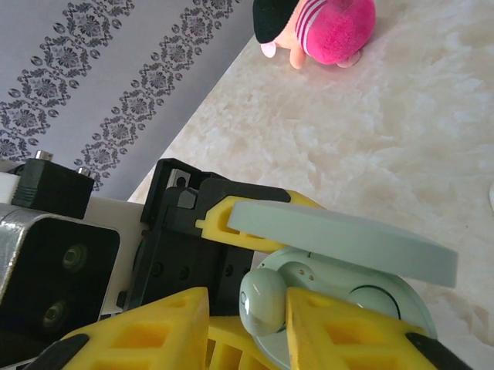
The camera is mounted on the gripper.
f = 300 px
<question>If the hand keeps moving straight where it points, how far until the fingertips are level with the soft pink-and-black plush toy near [329, 31]?</question>
<answer>~329 millimetres.</answer>
<question>Looking at this frame, should the TCP go left to align with the soft pink-and-black plush toy near [329, 31]? (Y/N)</question>
<answer>N.</answer>
<question>Gripper-to-white stemmed earbud near [263, 287] alignment offset, please.</question>
<answer>Right: 4 millimetres, then up: 6 millimetres.</answer>
<question>For pointing straight at the soft pink-and-black plush toy near [329, 31], is the needed shift up or down in the camera frame?</question>
<answer>Up.</answer>
